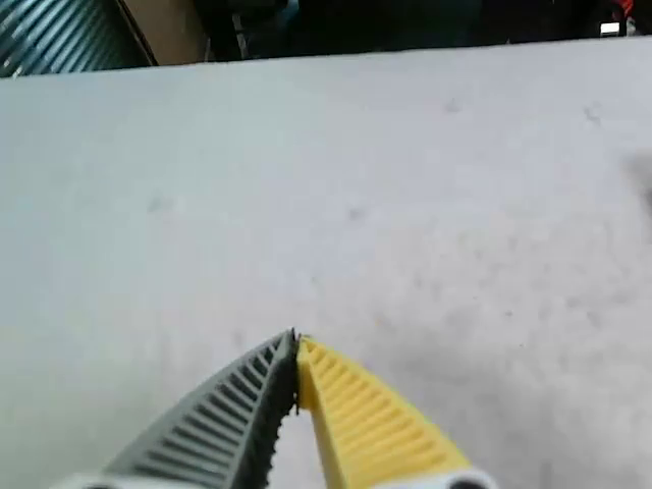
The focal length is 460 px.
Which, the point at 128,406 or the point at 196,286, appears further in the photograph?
the point at 196,286

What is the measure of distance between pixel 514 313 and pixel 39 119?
0.444m

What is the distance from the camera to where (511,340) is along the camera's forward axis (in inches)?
9.87

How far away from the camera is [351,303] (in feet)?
0.901

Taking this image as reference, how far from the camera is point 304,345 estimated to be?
118mm

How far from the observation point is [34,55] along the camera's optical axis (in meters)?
0.754

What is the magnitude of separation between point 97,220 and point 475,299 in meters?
0.269

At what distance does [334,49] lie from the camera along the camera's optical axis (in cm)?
60.1

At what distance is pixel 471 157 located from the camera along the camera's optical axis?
1.144ft

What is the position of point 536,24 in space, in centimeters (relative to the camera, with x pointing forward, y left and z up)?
(66.3, -30.0, 31.8)

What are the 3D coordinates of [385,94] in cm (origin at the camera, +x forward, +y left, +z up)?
(41.2, -5.2, 13.6)

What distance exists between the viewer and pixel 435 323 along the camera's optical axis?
0.261 metres

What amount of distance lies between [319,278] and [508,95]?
0.244 m

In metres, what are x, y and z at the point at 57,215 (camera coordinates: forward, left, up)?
(0.347, 0.203, 0.023)

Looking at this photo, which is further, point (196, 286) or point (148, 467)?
point (196, 286)

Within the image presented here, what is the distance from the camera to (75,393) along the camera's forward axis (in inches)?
9.95

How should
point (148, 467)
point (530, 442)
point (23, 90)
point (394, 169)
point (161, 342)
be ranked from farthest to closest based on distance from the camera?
point (23, 90) > point (394, 169) > point (161, 342) > point (530, 442) > point (148, 467)

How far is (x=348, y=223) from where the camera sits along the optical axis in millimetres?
316

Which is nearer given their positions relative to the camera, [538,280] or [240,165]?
[538,280]

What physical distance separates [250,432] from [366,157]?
0.295 metres

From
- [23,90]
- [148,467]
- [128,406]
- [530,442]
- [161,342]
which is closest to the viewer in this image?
[148,467]

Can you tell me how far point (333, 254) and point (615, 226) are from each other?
0.181 meters

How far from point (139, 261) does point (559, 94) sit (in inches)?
14.21
